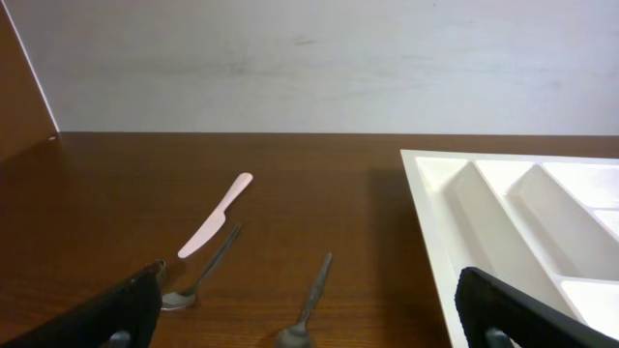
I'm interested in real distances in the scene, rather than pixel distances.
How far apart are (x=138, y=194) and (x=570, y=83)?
29.09 inches

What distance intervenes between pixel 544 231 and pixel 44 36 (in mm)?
826

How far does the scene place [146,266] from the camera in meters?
0.32

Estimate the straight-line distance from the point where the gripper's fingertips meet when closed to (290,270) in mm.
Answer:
232

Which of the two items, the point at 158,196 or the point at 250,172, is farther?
the point at 250,172

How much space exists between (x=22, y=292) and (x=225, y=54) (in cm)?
43.1

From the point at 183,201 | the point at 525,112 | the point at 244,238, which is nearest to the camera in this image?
the point at 244,238

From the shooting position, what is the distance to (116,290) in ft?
0.25

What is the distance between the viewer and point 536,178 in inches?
15.89

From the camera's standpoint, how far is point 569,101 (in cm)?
56.9

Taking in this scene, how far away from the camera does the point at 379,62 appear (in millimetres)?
550

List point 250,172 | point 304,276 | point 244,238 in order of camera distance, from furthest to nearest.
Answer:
point 250,172 → point 244,238 → point 304,276

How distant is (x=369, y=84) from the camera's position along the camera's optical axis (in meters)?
0.57

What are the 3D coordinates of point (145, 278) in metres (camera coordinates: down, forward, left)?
(0.030, 0.089, 0.047)

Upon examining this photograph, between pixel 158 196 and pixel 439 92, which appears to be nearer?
pixel 158 196

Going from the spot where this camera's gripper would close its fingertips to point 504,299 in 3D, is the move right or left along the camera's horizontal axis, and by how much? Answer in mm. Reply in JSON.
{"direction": "right", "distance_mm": 47}

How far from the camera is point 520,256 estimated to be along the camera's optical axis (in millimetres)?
279

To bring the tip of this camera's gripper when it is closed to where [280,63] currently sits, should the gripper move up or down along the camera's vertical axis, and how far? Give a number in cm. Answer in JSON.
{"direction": "up", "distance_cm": 23.2}

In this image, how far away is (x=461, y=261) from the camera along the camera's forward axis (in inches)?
12.89

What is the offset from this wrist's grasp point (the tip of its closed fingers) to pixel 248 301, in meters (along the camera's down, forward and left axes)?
(0.082, 0.190, 0.056)

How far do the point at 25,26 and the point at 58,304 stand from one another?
530mm

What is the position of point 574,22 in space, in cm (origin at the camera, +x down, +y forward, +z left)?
(-24.9, 50.8, -43.0)

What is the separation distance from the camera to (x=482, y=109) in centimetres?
58.4

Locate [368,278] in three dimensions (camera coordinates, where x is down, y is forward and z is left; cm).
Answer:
(10.2, 30.7, -5.7)

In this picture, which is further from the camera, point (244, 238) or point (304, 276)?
point (244, 238)

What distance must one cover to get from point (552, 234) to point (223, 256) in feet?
1.21

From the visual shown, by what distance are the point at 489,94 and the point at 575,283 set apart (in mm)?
416
